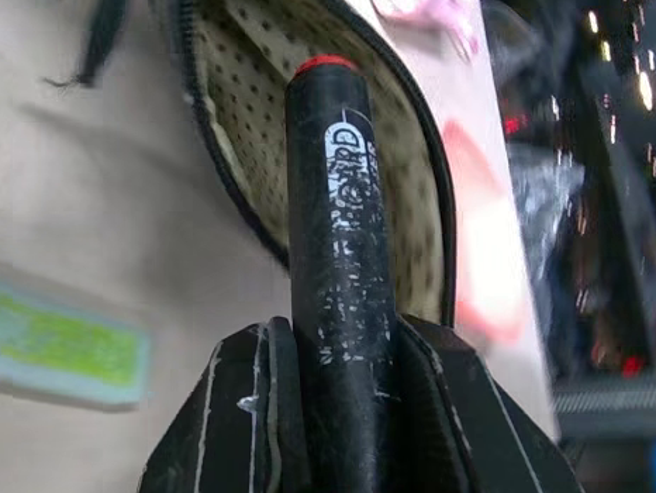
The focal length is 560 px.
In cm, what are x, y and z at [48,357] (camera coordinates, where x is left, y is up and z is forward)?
(9.0, -3.6, 16.8)

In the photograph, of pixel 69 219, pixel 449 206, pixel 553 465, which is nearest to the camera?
pixel 553 465

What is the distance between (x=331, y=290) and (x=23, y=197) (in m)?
0.14

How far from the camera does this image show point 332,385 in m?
0.08

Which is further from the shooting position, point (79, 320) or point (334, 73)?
point (79, 320)

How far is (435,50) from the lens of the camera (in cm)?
49.8

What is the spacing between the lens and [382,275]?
9.5cm

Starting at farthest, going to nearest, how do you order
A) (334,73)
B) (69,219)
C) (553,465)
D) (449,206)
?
(69,219)
(449,206)
(334,73)
(553,465)

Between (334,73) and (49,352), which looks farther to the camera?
(49,352)

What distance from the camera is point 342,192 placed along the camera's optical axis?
10.2 centimetres

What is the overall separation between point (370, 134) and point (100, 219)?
127 mm

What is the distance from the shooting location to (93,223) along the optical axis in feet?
0.65

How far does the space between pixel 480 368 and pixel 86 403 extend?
144 millimetres

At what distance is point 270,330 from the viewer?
0.09m

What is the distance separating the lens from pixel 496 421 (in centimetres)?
6.7

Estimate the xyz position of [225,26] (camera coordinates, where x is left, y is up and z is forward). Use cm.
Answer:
(3.0, 6.4, 16.2)

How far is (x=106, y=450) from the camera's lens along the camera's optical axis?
175 mm

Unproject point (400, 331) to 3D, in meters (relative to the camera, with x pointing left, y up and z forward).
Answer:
(-0.011, -0.014, 0.089)

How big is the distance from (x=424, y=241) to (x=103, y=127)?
5.18 inches

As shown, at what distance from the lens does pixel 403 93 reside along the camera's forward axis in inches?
5.73

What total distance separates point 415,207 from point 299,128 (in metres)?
0.05

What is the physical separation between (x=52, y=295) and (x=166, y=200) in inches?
2.55

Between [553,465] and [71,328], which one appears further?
[71,328]
